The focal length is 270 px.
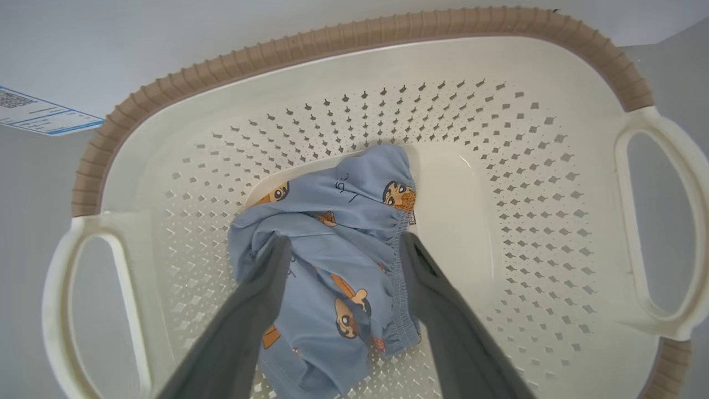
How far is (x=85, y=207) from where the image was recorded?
12.9 cm

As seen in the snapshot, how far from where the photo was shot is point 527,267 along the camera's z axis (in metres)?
0.212

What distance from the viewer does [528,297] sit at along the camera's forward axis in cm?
20.9

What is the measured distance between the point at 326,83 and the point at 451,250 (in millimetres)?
188

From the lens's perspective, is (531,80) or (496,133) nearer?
(531,80)

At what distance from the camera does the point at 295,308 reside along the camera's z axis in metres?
0.204

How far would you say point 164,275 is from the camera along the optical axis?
169 mm

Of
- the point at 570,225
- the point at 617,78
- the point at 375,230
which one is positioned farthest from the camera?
the point at 375,230

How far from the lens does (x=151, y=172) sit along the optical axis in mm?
148

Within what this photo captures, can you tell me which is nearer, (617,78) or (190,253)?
(617,78)

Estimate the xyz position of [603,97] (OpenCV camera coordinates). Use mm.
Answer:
(118, -46, 122)

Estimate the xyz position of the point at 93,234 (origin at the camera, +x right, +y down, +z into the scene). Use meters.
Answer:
(-0.129, 0.020, 0.130)

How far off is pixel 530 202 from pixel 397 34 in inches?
6.15

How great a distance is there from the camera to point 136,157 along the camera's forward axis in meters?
0.136

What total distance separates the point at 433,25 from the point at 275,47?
0.072m

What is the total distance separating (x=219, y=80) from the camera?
0.125 m

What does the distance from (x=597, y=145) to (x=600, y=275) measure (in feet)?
0.248
